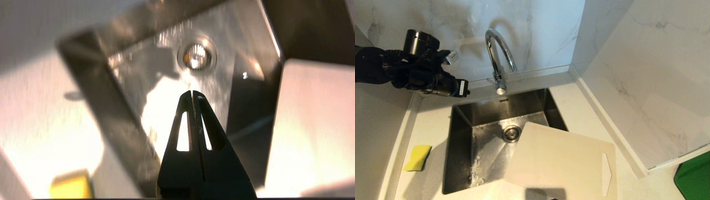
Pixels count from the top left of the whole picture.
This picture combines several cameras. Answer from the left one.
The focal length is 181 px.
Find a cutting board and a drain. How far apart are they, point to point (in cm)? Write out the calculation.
Cutting board: at (313, 124), depth: about 33.9 cm
Drain: at (197, 54), depth: about 50.6 cm
Gap across the image: about 26.9 cm
Depth gap = 50.6 - 33.9 = 16.7 cm
Straight-line distance = sqrt(gap across the image^2 + depth gap^2) = sqrt(26.9^2 + 16.7^2) = 31.7 cm
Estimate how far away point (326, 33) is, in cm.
39.1
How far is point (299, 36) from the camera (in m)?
0.452
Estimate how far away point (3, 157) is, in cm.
28.4
